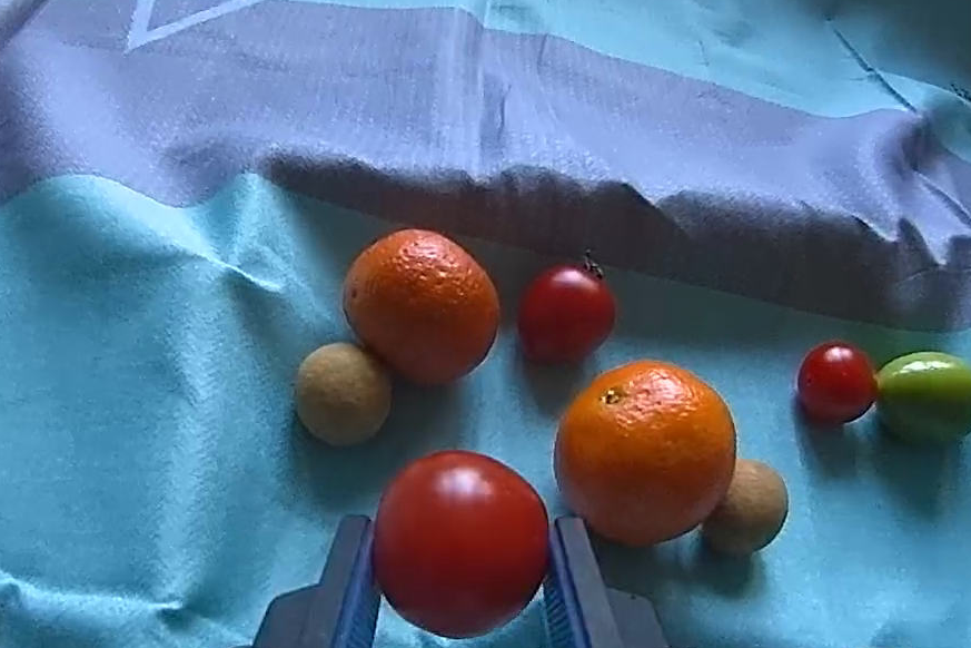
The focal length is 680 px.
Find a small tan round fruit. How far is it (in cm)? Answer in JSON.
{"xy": [340, 385], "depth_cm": 16.7}
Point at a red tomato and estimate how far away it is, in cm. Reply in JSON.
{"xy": [457, 526], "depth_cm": 10.5}
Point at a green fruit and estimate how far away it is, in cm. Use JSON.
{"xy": [933, 400], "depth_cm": 19.2}
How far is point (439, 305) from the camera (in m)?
0.170
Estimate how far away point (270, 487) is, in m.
0.165
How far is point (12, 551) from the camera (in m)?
0.135
